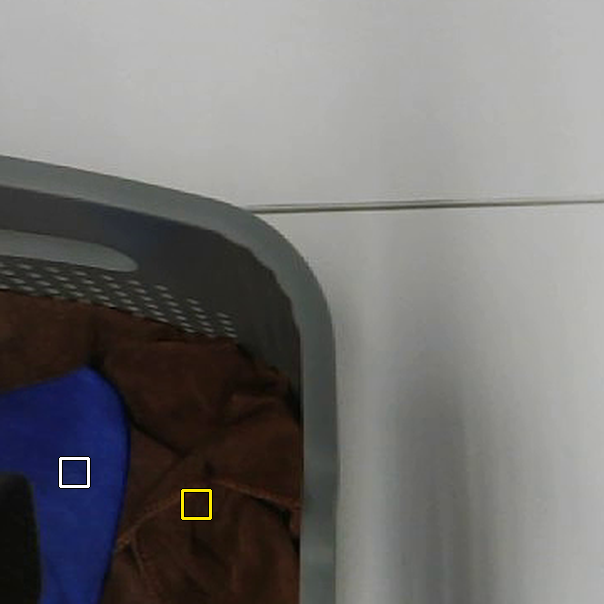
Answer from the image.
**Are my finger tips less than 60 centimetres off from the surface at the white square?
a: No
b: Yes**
b: Yes

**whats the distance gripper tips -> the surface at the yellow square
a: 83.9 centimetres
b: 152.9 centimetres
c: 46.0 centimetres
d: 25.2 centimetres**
d: 25.2 centimetres

